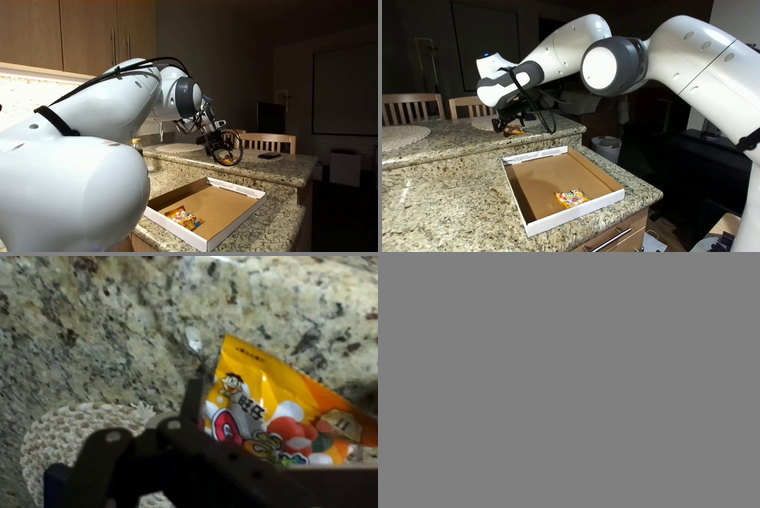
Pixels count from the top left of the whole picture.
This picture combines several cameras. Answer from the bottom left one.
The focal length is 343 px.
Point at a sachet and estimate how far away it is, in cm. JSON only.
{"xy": [262, 391], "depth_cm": 17.1}
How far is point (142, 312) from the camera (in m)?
0.186
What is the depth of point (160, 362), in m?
0.202
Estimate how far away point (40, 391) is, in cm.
26.5
